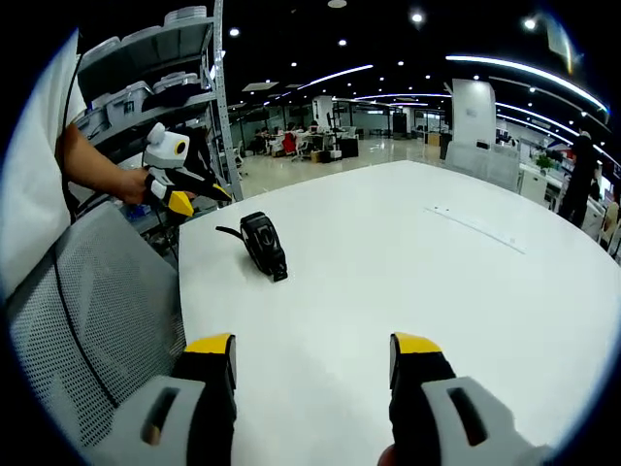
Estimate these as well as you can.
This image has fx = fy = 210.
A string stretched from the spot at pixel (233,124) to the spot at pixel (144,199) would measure 6011 mm.
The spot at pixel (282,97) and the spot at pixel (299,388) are 6432 mm apart.
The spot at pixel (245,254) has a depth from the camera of 372 mm.
